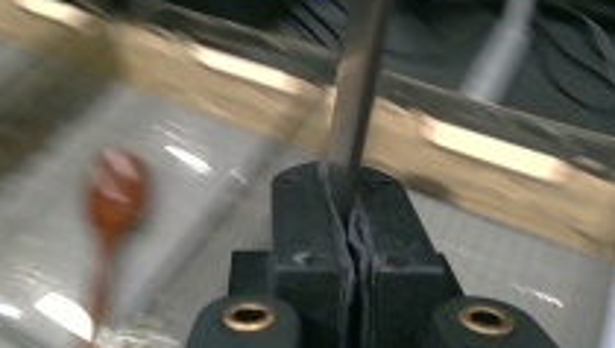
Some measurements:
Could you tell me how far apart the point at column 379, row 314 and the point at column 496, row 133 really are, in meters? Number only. 0.334
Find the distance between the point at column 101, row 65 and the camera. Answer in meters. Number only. 0.508
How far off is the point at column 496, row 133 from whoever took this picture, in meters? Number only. 0.390
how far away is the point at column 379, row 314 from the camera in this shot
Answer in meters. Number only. 0.075
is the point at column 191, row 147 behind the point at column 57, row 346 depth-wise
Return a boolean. True
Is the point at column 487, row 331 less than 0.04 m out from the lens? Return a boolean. False
